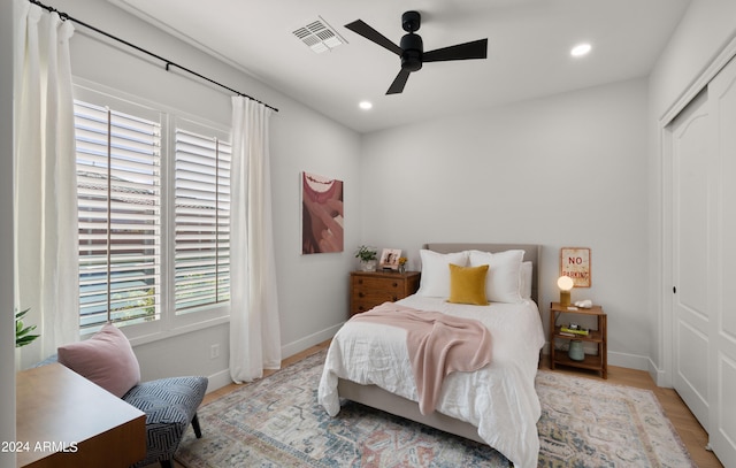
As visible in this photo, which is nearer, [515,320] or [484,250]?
[515,320]

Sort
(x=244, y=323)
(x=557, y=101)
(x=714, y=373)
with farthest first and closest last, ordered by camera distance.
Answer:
(x=557, y=101) → (x=244, y=323) → (x=714, y=373)

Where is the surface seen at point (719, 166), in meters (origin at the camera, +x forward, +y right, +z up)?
(1.87, 2.01, 0.39)

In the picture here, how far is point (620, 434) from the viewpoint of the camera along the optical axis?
2.11 metres

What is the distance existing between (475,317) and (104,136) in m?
2.93

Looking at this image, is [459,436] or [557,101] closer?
[459,436]

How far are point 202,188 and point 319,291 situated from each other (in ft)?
6.13

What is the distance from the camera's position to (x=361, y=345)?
227 centimetres

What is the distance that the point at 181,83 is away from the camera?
2.59 m

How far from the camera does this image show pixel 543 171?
359 centimetres

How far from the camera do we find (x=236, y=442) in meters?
2.05

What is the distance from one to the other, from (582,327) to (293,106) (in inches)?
151

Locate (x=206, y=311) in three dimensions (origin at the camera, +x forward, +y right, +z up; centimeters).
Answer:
(275, -136, -65)

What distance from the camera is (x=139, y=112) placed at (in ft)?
7.62

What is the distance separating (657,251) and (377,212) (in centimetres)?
303

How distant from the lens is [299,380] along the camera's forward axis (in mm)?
2949

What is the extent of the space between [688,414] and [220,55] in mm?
4557

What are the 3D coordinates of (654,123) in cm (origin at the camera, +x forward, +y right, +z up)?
(294, 258, 99)

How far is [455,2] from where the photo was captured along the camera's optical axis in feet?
7.04

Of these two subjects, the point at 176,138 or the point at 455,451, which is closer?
the point at 455,451

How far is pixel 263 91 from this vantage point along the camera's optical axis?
10.8ft

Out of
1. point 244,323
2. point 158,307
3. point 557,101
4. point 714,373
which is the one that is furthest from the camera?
point 557,101

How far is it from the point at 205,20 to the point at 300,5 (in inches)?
28.8
